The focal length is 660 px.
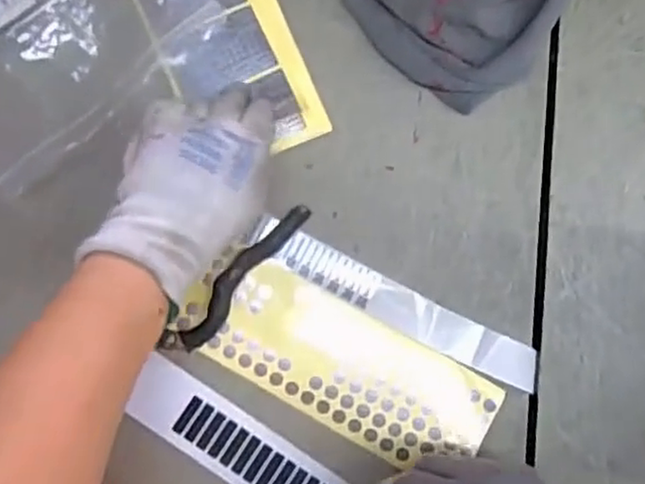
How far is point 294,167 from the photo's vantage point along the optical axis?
0.496 metres

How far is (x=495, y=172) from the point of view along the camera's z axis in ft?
1.585

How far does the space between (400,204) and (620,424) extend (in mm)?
225

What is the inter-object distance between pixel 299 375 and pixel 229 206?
6.04 inches

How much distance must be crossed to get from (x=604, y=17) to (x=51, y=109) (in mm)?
419

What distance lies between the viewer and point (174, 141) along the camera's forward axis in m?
0.395

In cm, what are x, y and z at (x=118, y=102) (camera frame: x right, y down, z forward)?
(-14.0, -9.9, 46.7)

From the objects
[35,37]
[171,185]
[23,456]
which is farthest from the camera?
[35,37]

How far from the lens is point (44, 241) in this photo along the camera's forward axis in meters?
0.512

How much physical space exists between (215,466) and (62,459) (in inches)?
7.79

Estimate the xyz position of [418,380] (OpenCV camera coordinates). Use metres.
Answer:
(0.071, 0.098, 0.482)

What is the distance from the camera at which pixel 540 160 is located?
0.481 m

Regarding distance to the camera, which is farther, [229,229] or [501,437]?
[501,437]

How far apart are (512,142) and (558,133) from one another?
0.037m

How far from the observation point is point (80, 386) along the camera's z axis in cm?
32.5

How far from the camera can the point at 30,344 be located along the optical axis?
0.332 meters

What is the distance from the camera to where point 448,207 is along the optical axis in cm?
48.6

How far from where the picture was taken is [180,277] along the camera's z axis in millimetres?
382

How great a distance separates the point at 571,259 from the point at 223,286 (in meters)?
0.255

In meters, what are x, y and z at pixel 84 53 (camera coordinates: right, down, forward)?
(-0.165, -0.133, 0.470)

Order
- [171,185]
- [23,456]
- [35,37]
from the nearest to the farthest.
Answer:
[23,456] < [171,185] < [35,37]

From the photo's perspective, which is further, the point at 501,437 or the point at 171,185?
the point at 501,437

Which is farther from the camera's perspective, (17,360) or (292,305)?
(292,305)
